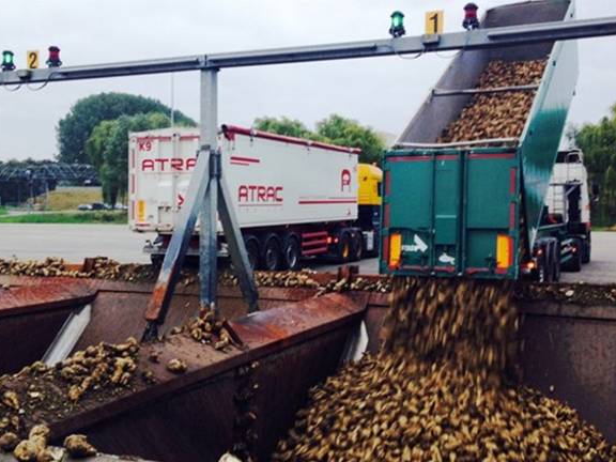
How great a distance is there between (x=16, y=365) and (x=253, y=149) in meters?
8.94

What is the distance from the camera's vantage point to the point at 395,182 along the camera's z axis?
6.68 metres

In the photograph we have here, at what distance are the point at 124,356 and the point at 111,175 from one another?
50693 mm

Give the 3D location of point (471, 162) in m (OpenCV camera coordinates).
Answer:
(1.41, -0.59, 6.31)

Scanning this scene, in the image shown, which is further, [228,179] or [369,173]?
[369,173]

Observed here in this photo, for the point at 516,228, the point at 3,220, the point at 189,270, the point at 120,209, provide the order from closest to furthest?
the point at 516,228, the point at 189,270, the point at 3,220, the point at 120,209

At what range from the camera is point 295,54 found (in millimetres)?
6322

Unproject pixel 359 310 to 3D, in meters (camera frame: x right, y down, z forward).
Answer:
(0.46, 0.71, 6.57)

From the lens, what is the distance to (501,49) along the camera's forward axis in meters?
9.72

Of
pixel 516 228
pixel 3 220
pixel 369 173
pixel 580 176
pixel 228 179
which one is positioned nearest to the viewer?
pixel 516 228

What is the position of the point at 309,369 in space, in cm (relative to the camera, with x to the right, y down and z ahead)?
(1, 111, 589)

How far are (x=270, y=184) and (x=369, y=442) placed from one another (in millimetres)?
10950

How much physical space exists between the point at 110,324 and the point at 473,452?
3.84 metres

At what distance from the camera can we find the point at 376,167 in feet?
77.0

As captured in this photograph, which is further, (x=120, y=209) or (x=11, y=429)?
(x=120, y=209)

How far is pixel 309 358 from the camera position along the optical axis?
5.86 metres

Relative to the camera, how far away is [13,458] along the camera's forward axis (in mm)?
2879

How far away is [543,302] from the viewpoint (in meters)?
6.09

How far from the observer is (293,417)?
5.67 meters

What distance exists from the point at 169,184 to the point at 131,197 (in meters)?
0.95

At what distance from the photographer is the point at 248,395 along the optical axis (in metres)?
4.96

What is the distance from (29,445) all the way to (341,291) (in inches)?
164

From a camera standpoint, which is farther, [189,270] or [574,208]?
[574,208]
